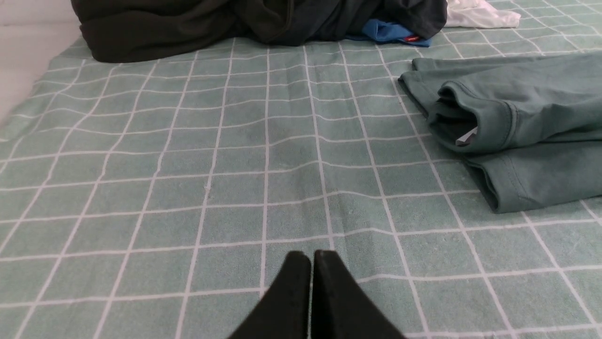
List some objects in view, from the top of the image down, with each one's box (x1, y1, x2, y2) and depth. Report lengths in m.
- white cloth: [445, 0, 521, 28], 0.592 m
- black cloth: [71, 0, 447, 63], 0.536 m
- blue cloth: [346, 19, 431, 47], 0.553 m
- green folded cloth: [399, 52, 602, 213], 0.313 m

